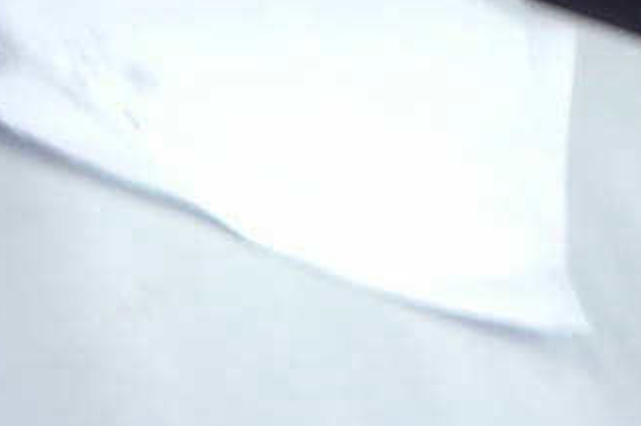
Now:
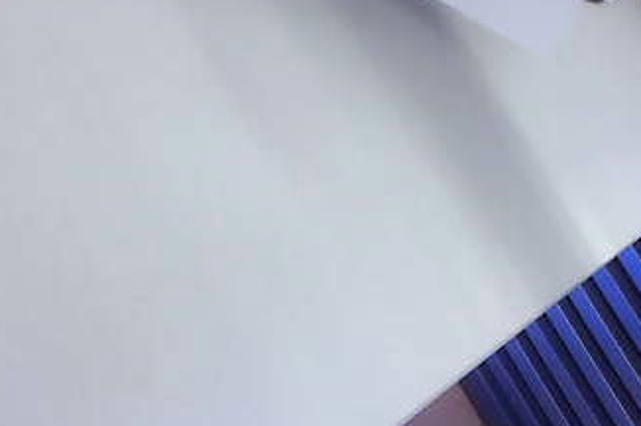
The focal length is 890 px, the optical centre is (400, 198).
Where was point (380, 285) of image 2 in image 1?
[584, 404]
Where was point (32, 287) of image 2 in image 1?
[279, 374]
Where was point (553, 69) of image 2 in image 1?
out of view
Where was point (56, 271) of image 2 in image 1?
[298, 362]
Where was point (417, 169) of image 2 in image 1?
[624, 292]
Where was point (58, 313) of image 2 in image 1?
[298, 400]
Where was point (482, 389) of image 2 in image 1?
out of view
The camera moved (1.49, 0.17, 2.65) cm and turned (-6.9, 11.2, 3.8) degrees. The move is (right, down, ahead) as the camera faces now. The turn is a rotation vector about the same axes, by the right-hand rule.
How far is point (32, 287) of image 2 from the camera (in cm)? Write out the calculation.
Match in image 1: (279, 374)
Lens distortion: small
Corrected for the turn = (279, 374) rotated by (6.9, -11.2, -3.8) degrees = (107, 284)
Shift in x = 107 − 32 = 75 px
Pixels from centre = 107 − 400 = -293 px
Depth = (focal length × move right − pixels from centre × move ahead) ÷ shift = (890 × 1.49 − (-293) × 2.65) ÷ 75 = (1326.1 − (-776.45)) ÷ 75 = 2102.55 ÷ 75 = 28.0 cm
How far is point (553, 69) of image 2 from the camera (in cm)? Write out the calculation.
Match in image 1: out of view, so can't triangulate
Depth ≈ 53.9 cm
